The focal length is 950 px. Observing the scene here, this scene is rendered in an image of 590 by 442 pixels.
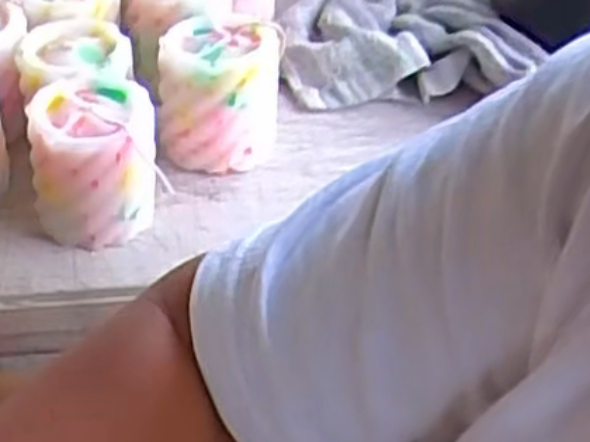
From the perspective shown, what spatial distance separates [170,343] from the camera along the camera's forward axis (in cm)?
31.7

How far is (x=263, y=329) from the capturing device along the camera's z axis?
30.0cm

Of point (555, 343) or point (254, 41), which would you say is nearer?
point (555, 343)

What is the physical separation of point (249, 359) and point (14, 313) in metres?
0.237

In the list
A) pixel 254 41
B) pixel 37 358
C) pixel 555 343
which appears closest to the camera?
pixel 555 343

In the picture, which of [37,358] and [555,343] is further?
[37,358]

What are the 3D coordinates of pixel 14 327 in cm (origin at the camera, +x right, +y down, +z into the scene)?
(-15.2, 5.8, 49.9)

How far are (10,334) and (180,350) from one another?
0.219m

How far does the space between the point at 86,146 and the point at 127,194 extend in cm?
4.0

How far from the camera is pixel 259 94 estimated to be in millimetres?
554

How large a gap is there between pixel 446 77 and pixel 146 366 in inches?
15.27

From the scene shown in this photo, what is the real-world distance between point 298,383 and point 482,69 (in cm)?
39.4

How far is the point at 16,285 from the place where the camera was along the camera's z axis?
494 mm

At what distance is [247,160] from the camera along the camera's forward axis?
0.578 metres

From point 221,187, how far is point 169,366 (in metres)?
0.266

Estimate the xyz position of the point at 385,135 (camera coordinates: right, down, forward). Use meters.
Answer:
(0.053, -0.053, 0.632)

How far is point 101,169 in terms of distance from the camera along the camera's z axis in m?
0.486

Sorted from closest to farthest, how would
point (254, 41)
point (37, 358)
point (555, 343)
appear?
point (555, 343) < point (37, 358) < point (254, 41)

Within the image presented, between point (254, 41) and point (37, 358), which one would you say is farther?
point (254, 41)

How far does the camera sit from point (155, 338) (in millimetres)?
321

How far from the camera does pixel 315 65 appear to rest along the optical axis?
64.9 centimetres

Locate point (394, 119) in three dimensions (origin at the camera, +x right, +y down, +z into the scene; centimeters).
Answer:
(5.8, -6.3, 63.9)

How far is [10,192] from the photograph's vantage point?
529mm
